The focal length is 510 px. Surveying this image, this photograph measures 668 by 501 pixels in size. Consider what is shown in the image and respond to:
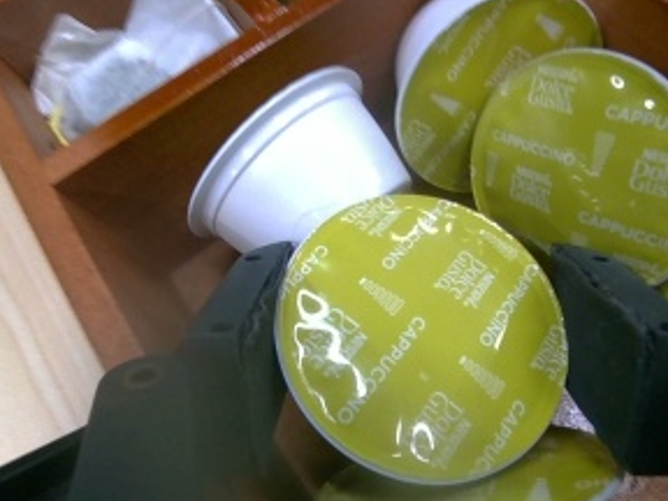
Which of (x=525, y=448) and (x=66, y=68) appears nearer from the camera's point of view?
(x=525, y=448)

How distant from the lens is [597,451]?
0.224 ft

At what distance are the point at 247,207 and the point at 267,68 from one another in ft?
0.109

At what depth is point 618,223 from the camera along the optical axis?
9.6 cm

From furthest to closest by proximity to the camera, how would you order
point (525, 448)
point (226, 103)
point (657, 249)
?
point (226, 103), point (657, 249), point (525, 448)

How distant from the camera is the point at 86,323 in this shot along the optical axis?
0.089 metres

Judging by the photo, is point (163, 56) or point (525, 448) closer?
point (525, 448)

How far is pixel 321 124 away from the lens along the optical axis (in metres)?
0.107

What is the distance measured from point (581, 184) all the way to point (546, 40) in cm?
3.6

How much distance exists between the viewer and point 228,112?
0.117 m

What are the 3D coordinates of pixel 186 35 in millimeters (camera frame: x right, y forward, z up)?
(-36, 128, 53)

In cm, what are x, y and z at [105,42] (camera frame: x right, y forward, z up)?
(-6.4, 14.6, 5.8)

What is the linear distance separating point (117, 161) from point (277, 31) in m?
0.044

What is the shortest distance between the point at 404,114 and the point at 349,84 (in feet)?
0.048

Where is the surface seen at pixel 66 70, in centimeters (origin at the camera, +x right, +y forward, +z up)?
(-7.3, 14.4, 4.9)

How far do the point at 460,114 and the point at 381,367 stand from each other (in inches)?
2.81

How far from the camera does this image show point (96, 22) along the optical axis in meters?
0.147

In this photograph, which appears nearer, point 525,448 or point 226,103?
point 525,448

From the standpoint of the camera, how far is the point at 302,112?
0.106 metres

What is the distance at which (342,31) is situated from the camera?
0.119m

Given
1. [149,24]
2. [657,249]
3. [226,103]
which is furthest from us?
[149,24]

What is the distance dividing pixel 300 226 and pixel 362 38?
0.053m

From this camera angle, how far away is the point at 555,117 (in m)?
0.101
